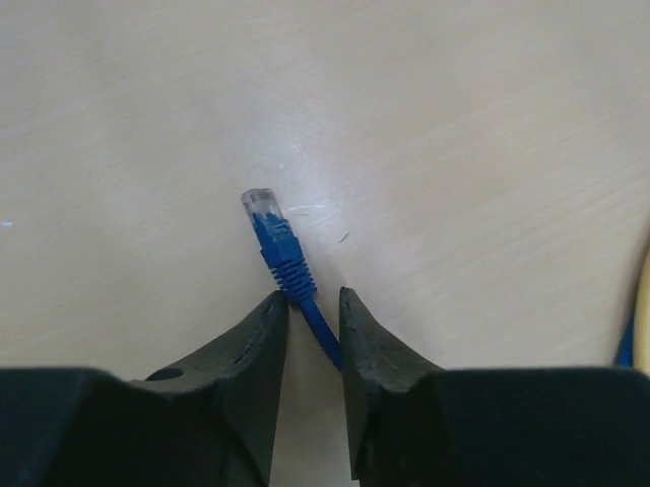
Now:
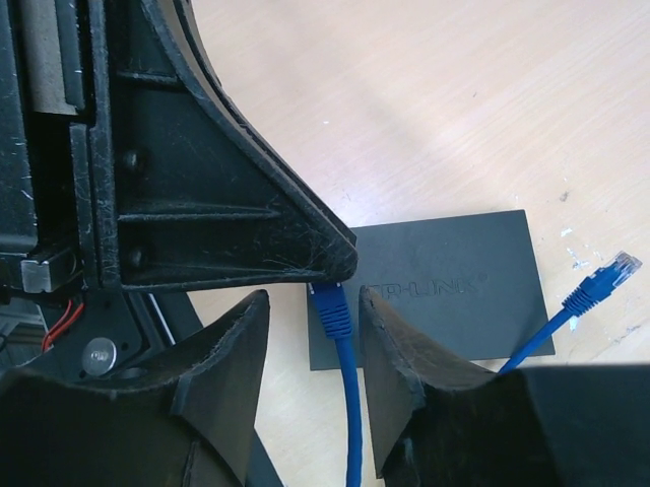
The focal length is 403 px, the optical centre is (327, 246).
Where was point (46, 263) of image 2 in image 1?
out of view
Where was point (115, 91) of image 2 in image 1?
moved
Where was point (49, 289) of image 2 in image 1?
moved
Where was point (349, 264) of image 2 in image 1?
moved
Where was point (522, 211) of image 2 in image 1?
out of view
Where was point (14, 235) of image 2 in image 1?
out of view
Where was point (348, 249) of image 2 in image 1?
moved
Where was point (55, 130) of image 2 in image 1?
out of view
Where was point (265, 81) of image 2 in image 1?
out of view
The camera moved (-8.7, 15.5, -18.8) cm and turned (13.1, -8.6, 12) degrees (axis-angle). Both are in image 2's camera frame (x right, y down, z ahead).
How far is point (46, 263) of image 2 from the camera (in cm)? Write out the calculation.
In image 1: out of view, so can't triangulate
Estimated depth ~ 10.1 cm
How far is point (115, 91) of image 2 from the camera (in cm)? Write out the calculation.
In image 1: it moved, so can't triangulate
Estimated depth ~ 10.1 cm
